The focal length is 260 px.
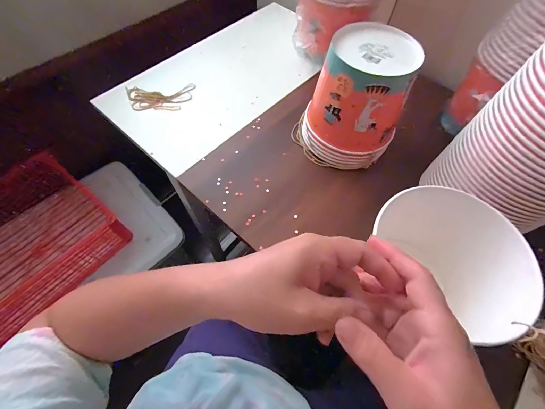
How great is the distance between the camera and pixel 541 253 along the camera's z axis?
439 mm

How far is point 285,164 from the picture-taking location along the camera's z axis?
1.594 feet

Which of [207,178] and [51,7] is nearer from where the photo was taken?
[207,178]

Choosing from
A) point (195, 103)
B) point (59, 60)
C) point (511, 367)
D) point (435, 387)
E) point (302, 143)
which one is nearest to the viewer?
point (435, 387)

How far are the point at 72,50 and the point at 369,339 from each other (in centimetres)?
91.1

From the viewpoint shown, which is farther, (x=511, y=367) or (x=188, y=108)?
(x=188, y=108)

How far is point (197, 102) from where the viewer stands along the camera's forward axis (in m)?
0.56

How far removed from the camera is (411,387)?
15.2cm

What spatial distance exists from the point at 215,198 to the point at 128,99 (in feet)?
1.04

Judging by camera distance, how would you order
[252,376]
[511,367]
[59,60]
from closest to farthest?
[511,367] < [252,376] < [59,60]

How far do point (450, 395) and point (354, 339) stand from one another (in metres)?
0.06

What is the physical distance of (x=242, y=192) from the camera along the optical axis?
1.488 ft

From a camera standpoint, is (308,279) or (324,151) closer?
(308,279)

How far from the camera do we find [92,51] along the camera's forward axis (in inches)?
29.07

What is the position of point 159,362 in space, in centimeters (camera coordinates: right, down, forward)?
(-21.6, 30.2, 50.2)

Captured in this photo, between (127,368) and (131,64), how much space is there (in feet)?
2.91

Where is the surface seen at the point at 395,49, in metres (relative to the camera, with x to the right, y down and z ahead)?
(0.178, -0.225, 0.382)

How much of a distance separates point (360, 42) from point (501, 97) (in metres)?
0.20

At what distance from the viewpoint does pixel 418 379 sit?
5.99 inches

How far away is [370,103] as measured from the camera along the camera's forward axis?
376 mm

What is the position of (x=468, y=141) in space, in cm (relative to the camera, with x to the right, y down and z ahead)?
(29.0, -9.3, 38.9)

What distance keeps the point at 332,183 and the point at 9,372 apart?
447 mm

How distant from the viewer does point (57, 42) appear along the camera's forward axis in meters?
0.64
